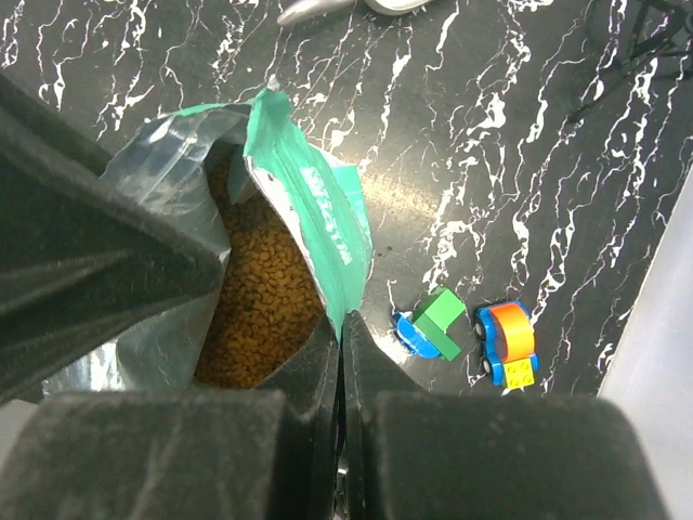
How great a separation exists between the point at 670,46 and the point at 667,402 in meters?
0.37

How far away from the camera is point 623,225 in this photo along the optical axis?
20.57 inches

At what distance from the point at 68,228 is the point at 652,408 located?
0.58m

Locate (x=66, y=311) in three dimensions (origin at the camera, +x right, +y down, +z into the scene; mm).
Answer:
(-69, 12, 103)

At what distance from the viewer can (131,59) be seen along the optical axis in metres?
0.46

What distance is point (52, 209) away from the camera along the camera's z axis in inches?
3.36

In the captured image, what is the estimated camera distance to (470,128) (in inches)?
19.52

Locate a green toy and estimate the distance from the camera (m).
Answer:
(433,323), 0.481 m

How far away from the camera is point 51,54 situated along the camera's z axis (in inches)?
17.78

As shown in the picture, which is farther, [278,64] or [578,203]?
[578,203]

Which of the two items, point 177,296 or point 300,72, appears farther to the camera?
point 300,72

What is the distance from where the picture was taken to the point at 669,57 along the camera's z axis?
0.51 meters

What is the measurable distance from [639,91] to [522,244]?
0.23m

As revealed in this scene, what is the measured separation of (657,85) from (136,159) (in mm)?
608

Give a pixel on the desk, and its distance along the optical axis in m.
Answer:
[466, 129], 0.496 m

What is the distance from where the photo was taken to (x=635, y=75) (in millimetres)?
506

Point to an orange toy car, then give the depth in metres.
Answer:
[509, 341], 0.468 metres

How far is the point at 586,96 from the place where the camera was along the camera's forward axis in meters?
0.50

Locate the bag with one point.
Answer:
[310,206]

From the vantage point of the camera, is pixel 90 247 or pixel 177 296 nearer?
pixel 90 247

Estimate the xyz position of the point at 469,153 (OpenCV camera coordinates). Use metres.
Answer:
(0.144, -0.131, 0.498)
